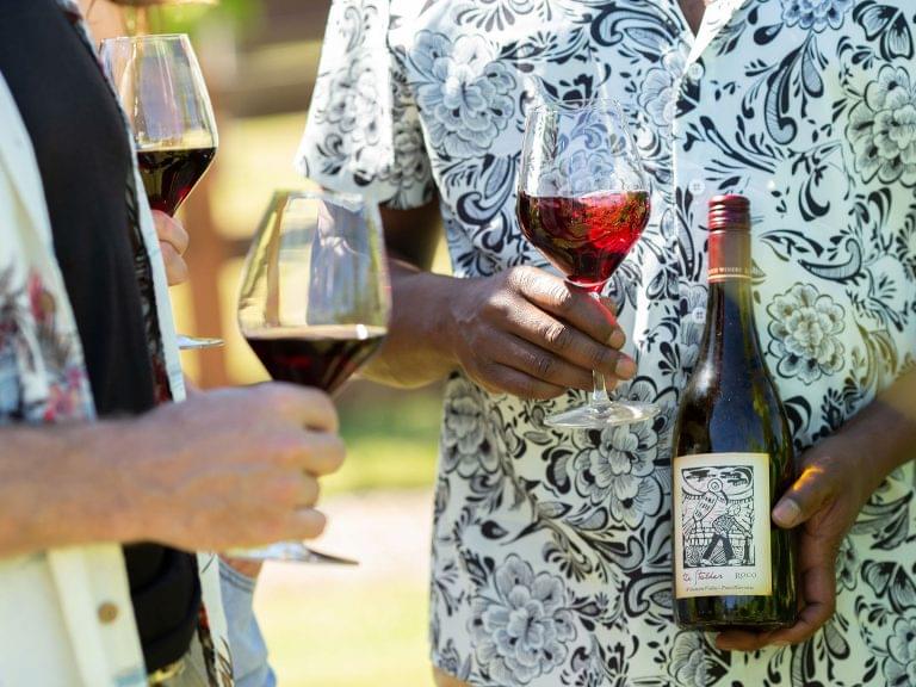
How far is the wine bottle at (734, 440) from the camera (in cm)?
170.9
